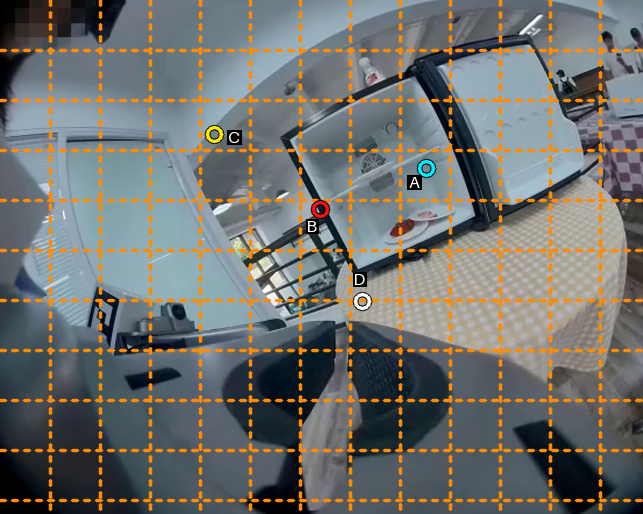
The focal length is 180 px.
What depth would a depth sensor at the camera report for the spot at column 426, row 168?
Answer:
520 mm
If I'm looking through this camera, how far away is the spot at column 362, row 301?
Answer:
475 mm
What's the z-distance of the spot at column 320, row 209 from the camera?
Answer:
481 mm
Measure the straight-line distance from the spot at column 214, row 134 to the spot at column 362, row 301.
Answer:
1849 mm
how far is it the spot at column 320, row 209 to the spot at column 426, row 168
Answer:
428 mm
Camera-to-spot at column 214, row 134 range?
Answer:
1287 mm
